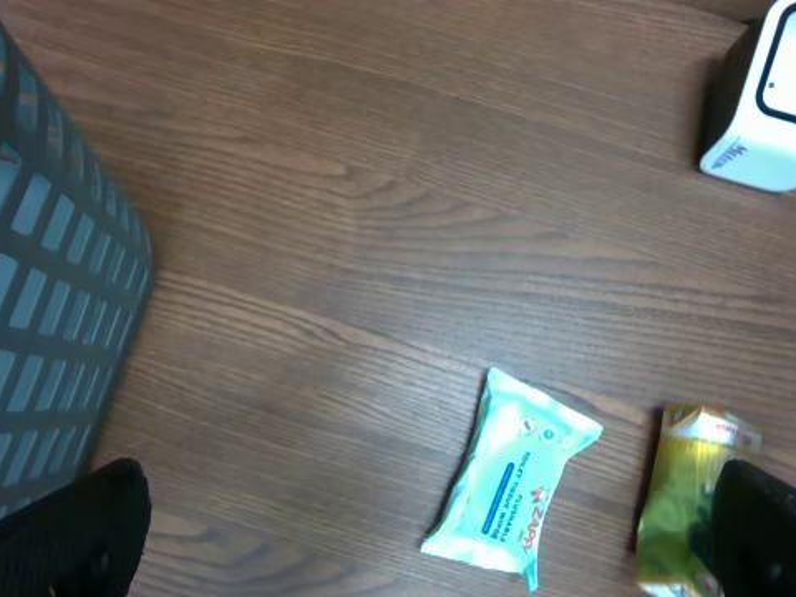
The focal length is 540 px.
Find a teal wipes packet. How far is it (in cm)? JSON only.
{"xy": [531, 431], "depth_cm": 37.3}
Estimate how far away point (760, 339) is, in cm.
43.1
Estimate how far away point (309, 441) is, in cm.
38.4
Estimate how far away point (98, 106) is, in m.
0.422
